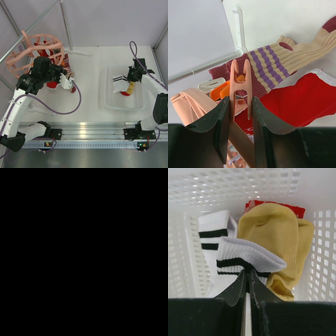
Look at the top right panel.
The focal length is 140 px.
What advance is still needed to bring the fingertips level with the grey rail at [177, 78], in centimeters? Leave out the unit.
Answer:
24
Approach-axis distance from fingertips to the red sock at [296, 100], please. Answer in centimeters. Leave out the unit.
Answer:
6
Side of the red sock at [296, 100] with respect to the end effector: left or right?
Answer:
right
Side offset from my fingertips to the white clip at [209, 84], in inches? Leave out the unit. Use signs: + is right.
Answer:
-2
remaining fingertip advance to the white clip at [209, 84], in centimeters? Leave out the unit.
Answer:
7
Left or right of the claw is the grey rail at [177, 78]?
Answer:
left
